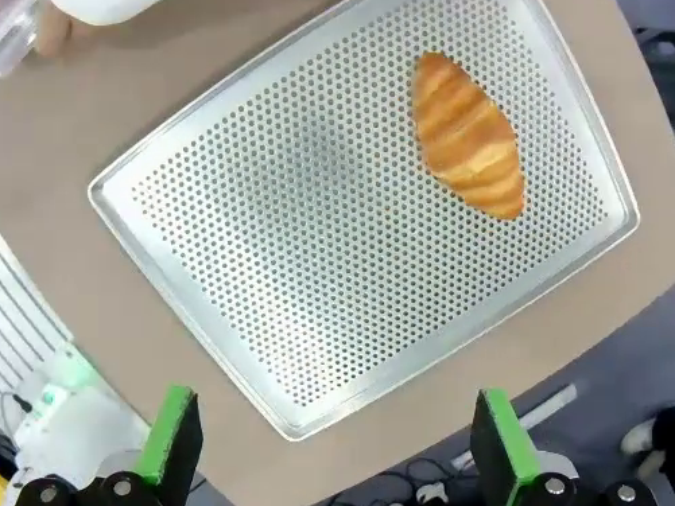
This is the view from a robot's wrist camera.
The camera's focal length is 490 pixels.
Input: Can you tell me whether the surface at column 357, row 478 or the surface at column 581, row 168 is closer to the camera? Return JSON.
Output: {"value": "surface at column 581, row 168"}
Input: Please give distance of the surface at column 594, row 93 from the surface at column 406, row 170. Use mm. Return JSON.
Output: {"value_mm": 191}
Input: How far back from the lens is the surface at column 171, row 129 in mm? Return JSON.
Output: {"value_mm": 371}
Input: How far from the surface at column 581, row 168 is the surface at column 305, row 147 in mm? Return JSON.
Output: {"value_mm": 247}
Input: How far away does the surface at column 594, row 93 sit from the point where this was shot in mm? Return JSON.
Output: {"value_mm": 381}
